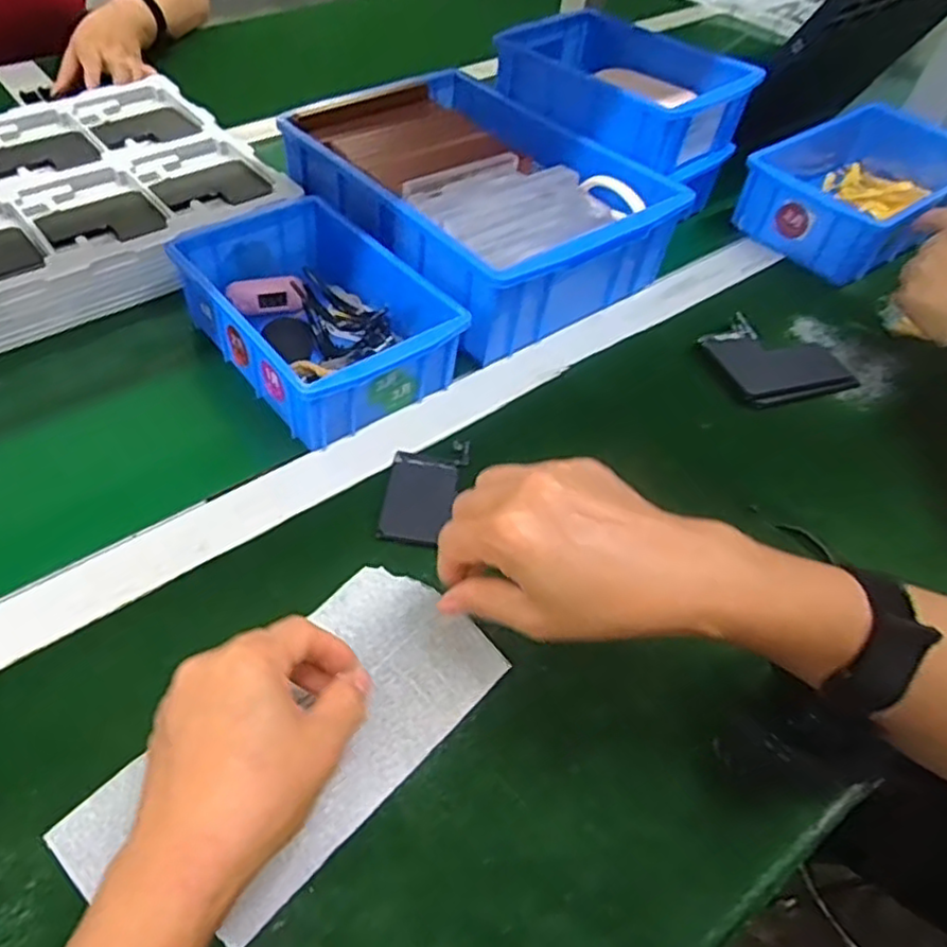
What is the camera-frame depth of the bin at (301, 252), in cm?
52.3
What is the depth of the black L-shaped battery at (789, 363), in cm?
56.8
